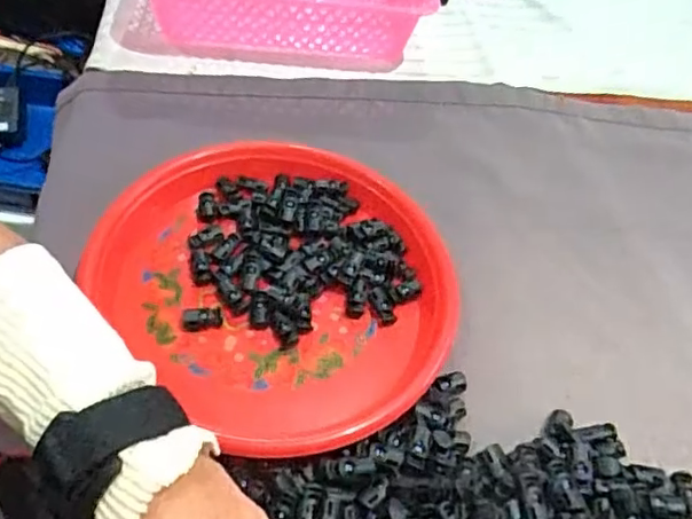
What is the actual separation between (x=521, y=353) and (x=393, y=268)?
10.7 cm

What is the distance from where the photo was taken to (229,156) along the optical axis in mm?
540

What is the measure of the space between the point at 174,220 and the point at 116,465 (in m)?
0.266

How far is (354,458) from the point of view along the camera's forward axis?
0.398 metres

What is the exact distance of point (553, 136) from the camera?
627 millimetres

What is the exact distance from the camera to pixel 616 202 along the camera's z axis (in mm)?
584

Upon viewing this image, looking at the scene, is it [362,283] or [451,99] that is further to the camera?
[451,99]

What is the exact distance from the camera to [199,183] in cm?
53.1

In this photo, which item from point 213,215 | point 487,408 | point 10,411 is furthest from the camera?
point 213,215

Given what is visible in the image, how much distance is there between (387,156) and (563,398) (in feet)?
0.823

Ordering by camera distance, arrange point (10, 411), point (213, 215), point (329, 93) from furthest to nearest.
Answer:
point (329, 93), point (213, 215), point (10, 411)

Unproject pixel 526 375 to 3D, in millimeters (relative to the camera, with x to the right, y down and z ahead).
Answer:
(122, 76, 478)

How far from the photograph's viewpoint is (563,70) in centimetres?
71.5

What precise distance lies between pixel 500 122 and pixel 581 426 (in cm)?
31.0

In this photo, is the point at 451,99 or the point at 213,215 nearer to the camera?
the point at 213,215

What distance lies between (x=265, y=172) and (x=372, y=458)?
0.820 feet

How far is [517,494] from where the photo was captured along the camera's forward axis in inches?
15.54

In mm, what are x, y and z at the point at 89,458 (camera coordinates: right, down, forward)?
(-99, 76, 262)

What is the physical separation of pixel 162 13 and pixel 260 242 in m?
0.303

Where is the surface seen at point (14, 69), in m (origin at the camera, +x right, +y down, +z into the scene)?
(-0.537, -0.307, 1.005)

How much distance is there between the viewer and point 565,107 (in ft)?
2.221

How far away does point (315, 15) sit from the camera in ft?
2.025
